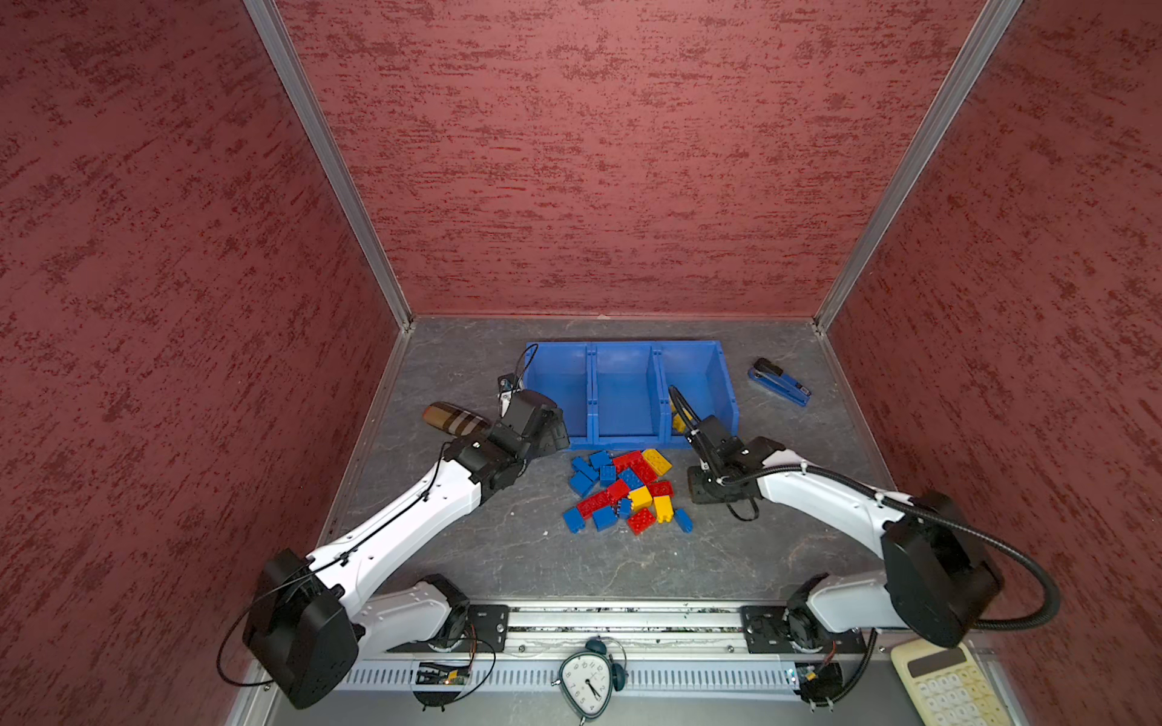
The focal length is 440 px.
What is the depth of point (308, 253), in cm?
86.6
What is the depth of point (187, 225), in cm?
60.6
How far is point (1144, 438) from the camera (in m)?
0.538
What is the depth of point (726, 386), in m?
0.961
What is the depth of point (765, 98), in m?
0.819
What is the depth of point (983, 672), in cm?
71.5
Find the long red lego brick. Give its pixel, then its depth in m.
(621, 489), 0.889 m
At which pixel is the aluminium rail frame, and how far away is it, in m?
(659, 663), 0.738 m
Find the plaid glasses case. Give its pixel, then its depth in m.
(449, 418), 0.990 m
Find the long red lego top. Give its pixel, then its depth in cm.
(636, 461), 94.5 cm
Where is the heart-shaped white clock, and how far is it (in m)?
(587, 679), 0.681 m
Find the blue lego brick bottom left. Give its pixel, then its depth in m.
(573, 518), 0.882 m
